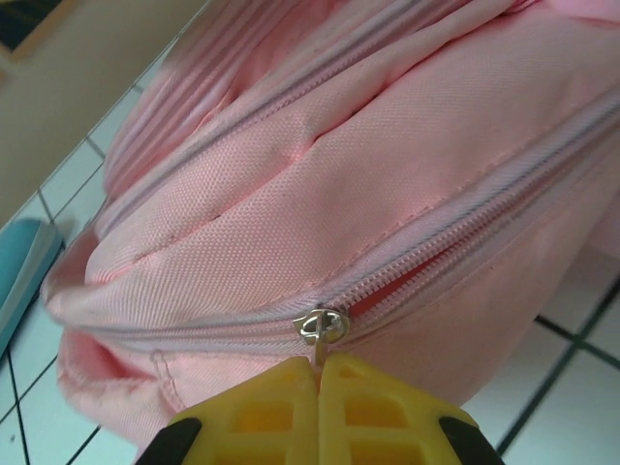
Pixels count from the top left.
For this image, determine the depth of pixel <199, 448>. In cm, please.
about 5.6cm
Please tell me whether pixel <234, 409> or pixel <234, 244> is farther from the camera.
pixel <234, 244>
What distance separates pixel <539, 179> from the camera? In cm, please.
about 11.1cm
From where the camera stands, is pixel <73, 443> or pixel <396, 161> closer?
pixel <396, 161>
In this picture, how far from the camera is pixel <271, 255>? In cm, please.
about 10.6cm
Using depth, how far is pixel <234, 244> from pixel <234, 409>? In cm, please.
about 5.0cm
